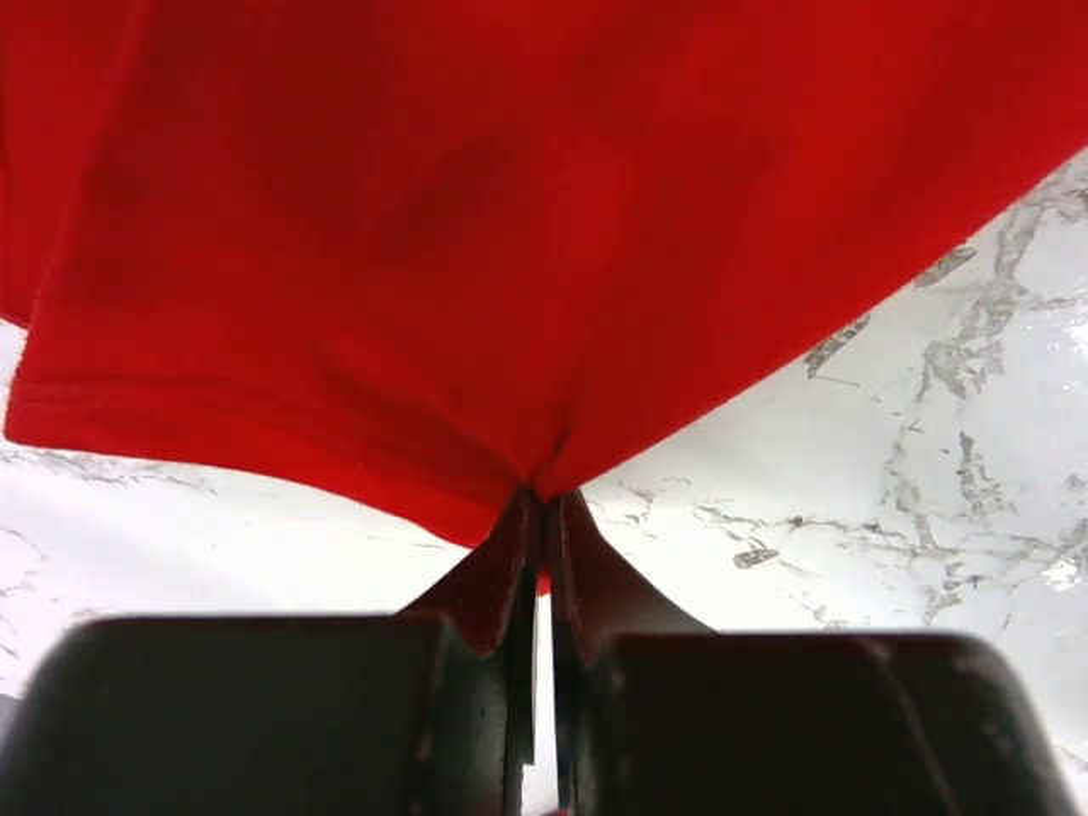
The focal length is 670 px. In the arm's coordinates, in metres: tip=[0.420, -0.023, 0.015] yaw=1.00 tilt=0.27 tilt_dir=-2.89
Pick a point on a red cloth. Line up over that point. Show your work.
Red cloth: at (417, 259)
Where the gripper would land: (548, 485)
Gap right in the image ≈ -0.022 m
Gap up in the image ≈ 0.056 m
Image right, in the arm's axes = (cos(yaw), sin(yaw)) = (cos(1.00), sin(1.00)) = (0.540, 0.841)
Image up, in the arm's axes = (-sin(yaw), cos(yaw)) = (-0.841, 0.540)
Move = gap right × image right + gap up × image up = -0.022 × (0.540, 0.841) + 0.056 × (-0.841, 0.540) = (-0.059, 0.012) m
Goal = tip + move = (0.420, -0.023) + (-0.059, 0.012) = (0.361, -0.011) m
Length of the move = √((-0.059)² + 0.012²) = 0.060 m
Lined up before moving (within 0.02 m)? 0.060 ≥ 0.02, so no
